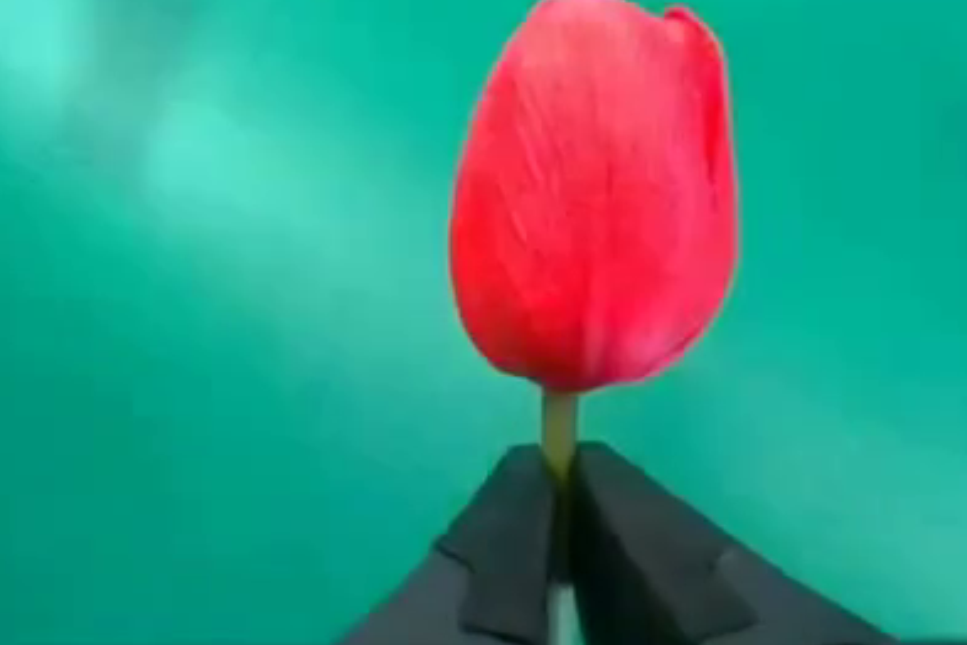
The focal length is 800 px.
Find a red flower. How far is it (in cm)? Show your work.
Position in the image: (594, 225)
Edges: (456, 192), (734, 192)
Span in the image = 734 - 456 = 278 px
Physical span ≈ 3.4 cm
Depth = focal length * physical span / span in the image = 800 * 3.4 / 278 = 9.8 cm
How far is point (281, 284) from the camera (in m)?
0.221
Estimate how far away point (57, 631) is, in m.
0.209
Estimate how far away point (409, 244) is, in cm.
21.5
